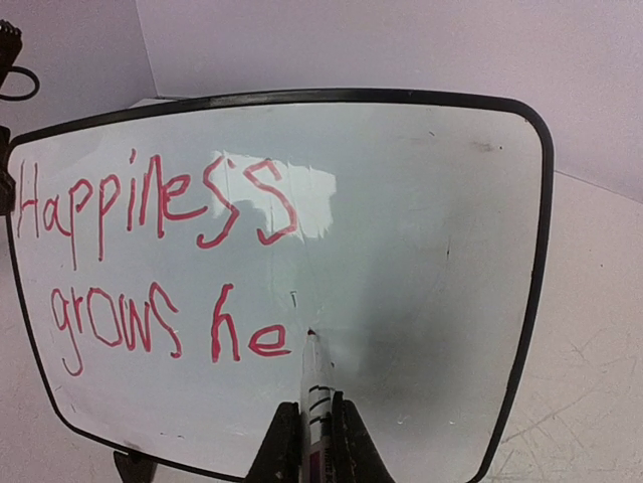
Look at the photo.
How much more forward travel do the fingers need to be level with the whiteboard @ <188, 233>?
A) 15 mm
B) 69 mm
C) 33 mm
B
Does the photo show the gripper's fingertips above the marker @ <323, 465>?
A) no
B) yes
B
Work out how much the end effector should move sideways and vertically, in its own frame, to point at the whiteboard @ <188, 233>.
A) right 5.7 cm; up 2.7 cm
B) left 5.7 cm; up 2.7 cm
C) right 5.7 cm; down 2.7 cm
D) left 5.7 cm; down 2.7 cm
B
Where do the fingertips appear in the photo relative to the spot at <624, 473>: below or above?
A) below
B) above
B
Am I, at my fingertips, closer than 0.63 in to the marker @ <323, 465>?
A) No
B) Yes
A
